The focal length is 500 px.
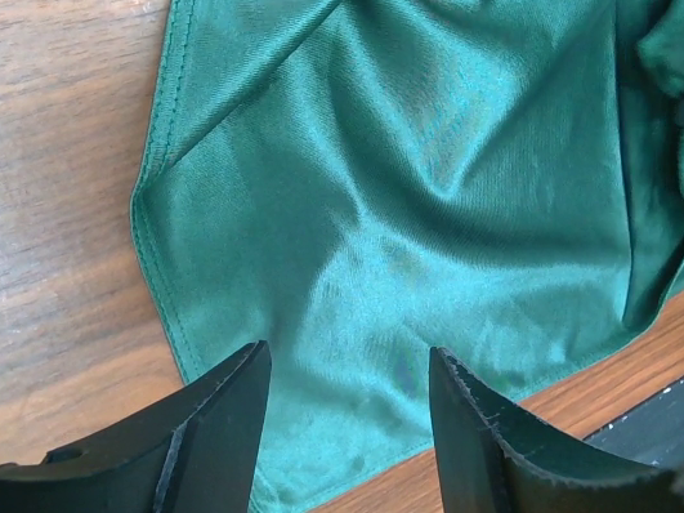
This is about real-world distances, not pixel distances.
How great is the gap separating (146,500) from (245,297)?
142 millimetres

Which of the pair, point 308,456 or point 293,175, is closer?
point 293,175

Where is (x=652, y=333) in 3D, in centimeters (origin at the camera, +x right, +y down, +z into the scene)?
(21.0, 5.2, 32.3)

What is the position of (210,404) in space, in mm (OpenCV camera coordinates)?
(-25, 28, 96)

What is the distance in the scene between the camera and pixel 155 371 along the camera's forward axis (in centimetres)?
20.3

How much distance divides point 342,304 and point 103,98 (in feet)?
0.395

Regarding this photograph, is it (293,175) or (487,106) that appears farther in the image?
(487,106)

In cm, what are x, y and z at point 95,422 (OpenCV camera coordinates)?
(-9.6, 6.5, 20.0)

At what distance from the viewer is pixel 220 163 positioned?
0.187m

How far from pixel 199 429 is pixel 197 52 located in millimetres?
132

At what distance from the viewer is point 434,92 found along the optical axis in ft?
0.686

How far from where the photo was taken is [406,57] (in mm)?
200

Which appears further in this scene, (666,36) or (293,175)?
(666,36)

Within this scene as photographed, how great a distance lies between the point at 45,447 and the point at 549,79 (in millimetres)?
263

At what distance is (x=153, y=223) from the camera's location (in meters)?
0.185

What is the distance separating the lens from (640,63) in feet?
0.804

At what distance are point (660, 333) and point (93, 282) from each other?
341 mm

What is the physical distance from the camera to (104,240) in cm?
18.1

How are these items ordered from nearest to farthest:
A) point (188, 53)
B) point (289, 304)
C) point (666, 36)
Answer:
point (188, 53)
point (289, 304)
point (666, 36)

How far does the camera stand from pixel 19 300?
0.581 feet

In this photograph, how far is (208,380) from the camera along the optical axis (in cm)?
11.1

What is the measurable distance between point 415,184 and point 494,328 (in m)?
0.098

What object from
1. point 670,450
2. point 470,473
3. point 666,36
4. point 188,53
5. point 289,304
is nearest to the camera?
point 470,473
